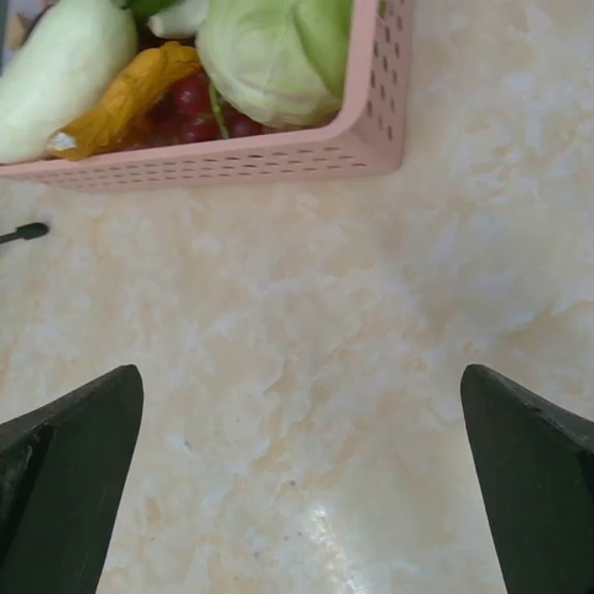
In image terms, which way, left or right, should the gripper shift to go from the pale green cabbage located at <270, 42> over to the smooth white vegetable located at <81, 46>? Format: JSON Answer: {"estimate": "left"}
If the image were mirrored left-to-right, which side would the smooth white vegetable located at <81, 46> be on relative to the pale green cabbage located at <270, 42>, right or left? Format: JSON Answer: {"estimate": "right"}
